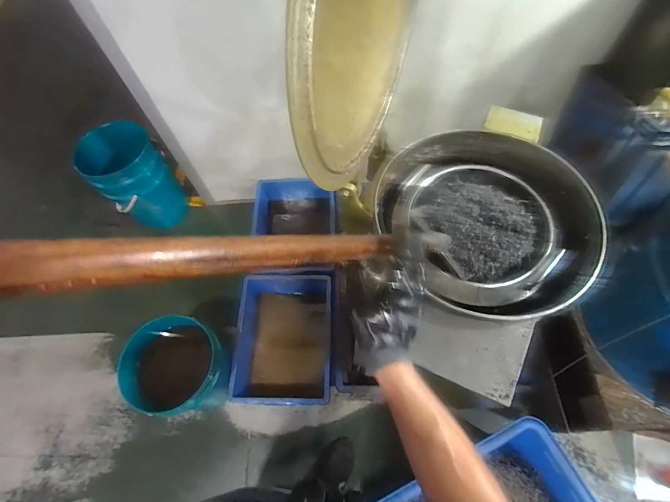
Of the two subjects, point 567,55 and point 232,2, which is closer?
point 232,2

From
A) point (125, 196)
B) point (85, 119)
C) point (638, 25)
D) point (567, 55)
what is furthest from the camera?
point (85, 119)

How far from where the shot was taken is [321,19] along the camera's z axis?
0.50 metres

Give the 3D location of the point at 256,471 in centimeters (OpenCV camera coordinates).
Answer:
(-28.5, 80.5, 124.5)

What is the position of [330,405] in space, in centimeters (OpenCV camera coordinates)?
(-1.7, 59.4, 131.1)

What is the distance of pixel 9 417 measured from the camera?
1.28 metres

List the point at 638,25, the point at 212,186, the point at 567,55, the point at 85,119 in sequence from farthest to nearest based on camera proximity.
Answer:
1. the point at 85,119
2. the point at 212,186
3. the point at 567,55
4. the point at 638,25

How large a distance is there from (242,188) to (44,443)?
48.58 inches

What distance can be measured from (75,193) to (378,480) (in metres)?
2.49

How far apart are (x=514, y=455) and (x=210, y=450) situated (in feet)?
3.43

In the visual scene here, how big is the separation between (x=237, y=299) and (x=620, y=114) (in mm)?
1393

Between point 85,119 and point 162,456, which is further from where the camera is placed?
point 85,119

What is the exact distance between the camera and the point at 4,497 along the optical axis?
46.74 inches

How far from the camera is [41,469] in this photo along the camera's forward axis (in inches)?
48.38

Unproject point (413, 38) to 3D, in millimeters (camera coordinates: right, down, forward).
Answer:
(243, -662, 1063)

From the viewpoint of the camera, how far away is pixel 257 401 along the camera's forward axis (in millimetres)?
1237

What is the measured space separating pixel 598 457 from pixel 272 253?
1.53m

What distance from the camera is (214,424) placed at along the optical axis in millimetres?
1291

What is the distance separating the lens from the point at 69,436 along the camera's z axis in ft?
4.20

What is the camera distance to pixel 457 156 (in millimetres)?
882

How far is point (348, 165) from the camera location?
0.63m

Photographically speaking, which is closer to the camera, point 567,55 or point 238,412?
point 567,55

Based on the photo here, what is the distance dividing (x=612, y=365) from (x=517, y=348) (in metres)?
0.60
